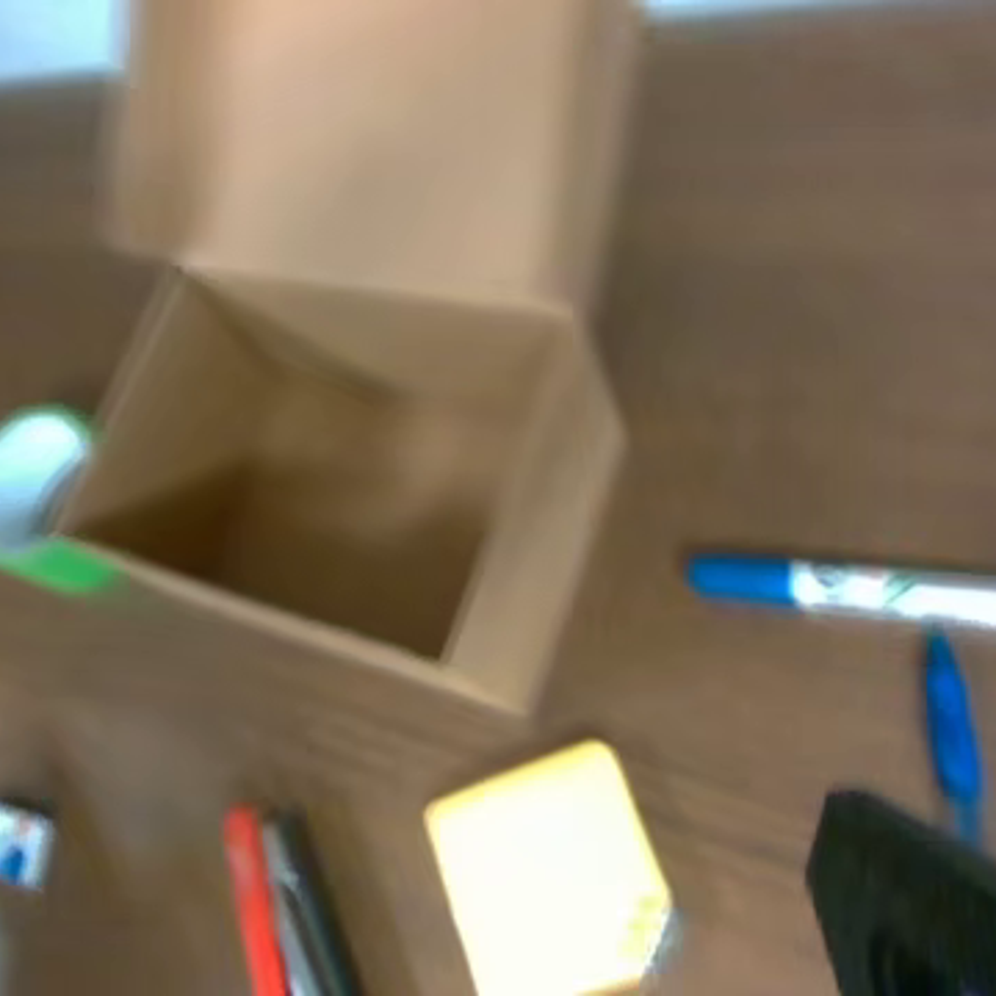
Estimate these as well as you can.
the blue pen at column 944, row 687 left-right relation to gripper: right
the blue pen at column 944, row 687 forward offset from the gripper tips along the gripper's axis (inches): 7.3
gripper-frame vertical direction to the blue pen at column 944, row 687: down
